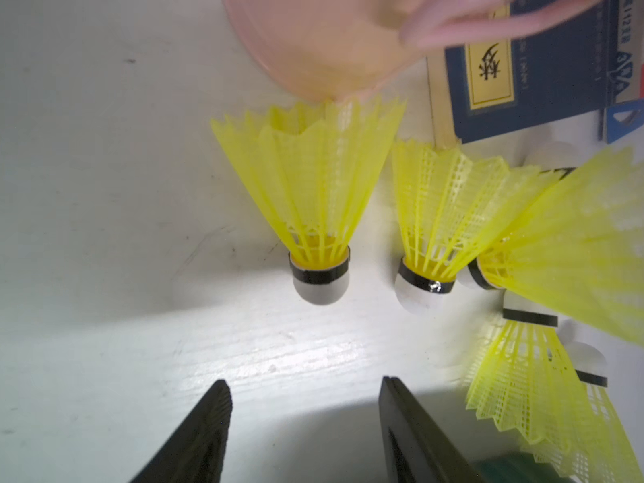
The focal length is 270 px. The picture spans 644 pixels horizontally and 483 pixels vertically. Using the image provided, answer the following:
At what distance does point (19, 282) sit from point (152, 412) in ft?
0.24

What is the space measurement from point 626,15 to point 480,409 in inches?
8.82

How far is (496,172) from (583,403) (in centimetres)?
14.4

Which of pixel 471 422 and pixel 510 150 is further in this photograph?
pixel 471 422

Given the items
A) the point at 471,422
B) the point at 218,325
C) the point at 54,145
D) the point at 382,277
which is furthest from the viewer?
the point at 471,422

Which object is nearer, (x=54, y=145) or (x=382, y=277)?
(x=54, y=145)

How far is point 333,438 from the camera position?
15.4cm

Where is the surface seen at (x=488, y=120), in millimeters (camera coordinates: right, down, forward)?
(83, -57, 138)

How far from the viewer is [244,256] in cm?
12.0

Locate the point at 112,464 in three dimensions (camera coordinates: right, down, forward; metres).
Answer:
(-0.093, 0.092, 0.116)

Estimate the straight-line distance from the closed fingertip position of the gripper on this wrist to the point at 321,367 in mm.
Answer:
50

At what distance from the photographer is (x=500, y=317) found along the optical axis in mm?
184

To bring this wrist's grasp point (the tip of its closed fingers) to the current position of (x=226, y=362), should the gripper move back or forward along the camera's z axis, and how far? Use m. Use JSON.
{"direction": "forward", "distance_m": 0.030}

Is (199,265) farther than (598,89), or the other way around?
(598,89)

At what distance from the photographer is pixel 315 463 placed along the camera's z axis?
15.3 centimetres

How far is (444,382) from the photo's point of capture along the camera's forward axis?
0.578 feet

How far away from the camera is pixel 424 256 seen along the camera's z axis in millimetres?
126

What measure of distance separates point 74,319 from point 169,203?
5.6 cm

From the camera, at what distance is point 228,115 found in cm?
10.5

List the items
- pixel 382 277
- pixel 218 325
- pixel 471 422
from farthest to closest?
pixel 471 422, pixel 382 277, pixel 218 325

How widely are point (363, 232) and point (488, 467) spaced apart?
0.18 meters

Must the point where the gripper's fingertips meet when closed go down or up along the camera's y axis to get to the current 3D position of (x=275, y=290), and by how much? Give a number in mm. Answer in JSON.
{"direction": "up", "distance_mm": 27}

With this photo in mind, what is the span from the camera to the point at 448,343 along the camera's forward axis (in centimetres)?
17.2

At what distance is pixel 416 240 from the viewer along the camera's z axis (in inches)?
4.85

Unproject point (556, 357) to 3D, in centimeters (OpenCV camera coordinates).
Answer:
(13.1, 6.1, 15.9)

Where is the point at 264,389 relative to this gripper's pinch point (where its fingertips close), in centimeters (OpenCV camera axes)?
(-2.5, 2.0, 3.9)
